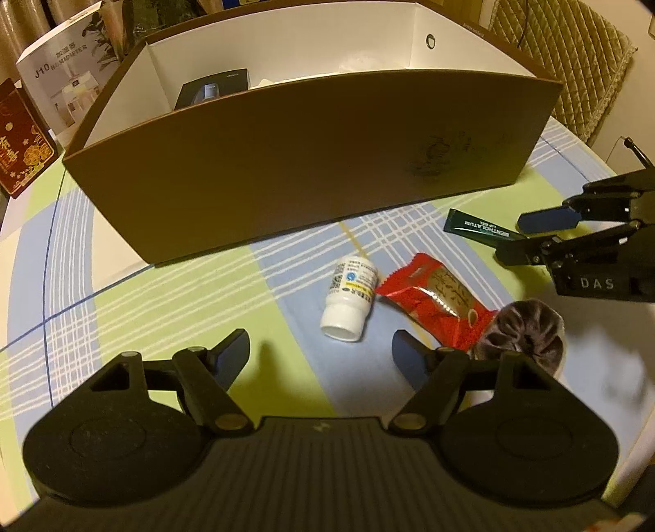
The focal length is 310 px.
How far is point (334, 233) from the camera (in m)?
0.229
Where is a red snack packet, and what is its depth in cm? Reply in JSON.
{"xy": [424, 289], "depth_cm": 17.0}
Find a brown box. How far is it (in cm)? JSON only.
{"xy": [414, 106], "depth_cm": 15.3}
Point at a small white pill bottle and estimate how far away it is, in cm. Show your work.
Position in the image: (351, 294)
Endpoints: (338, 339), (361, 257)
Span in pixels = sqrt((361 - 338)^2 + (339 - 257)^2) = 85 px
Physical span: about 5.2 cm
Distance from the camera = focal length * physical span / span in pixels = 310 * 5.2 / 85 = 19.0 cm
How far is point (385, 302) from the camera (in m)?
0.198
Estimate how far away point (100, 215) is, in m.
0.253
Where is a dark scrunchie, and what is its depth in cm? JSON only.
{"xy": [528, 327], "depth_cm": 14.4}
